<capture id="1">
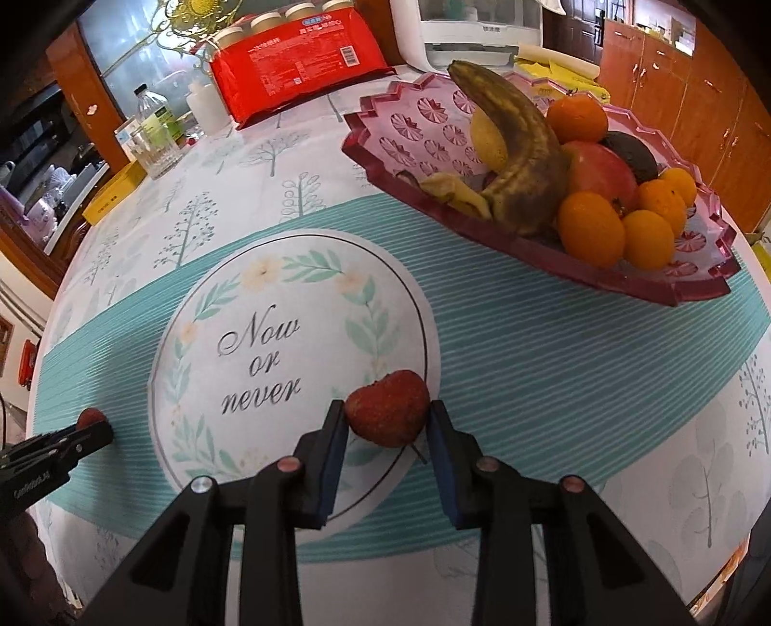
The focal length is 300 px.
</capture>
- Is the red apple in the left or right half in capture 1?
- Right
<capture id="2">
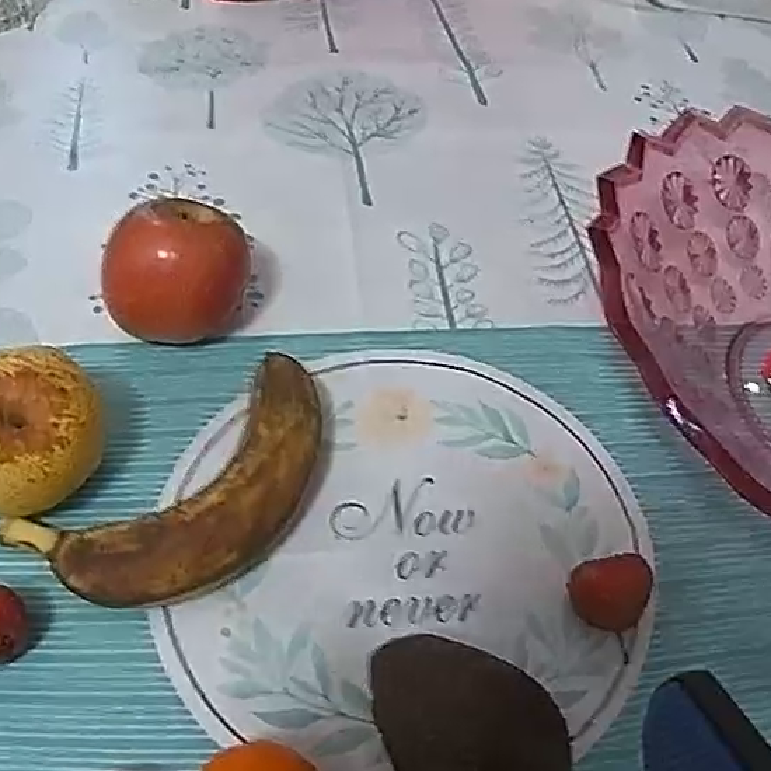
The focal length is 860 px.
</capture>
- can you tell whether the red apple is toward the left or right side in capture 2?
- Left
